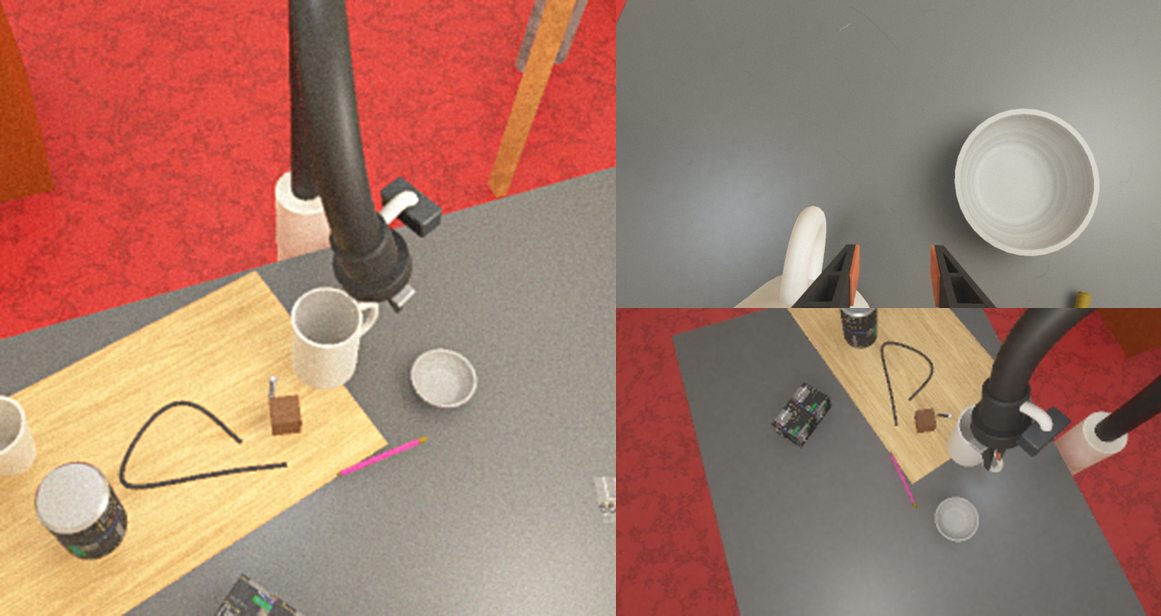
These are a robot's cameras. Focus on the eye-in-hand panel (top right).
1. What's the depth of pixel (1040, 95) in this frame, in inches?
10.9 in.
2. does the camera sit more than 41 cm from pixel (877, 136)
No.
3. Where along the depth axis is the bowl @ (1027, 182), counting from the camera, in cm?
26.5 cm.
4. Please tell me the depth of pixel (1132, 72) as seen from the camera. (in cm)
28.2 cm.
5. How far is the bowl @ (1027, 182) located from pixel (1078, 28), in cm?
10.7 cm.
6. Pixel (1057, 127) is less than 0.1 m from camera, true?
No.
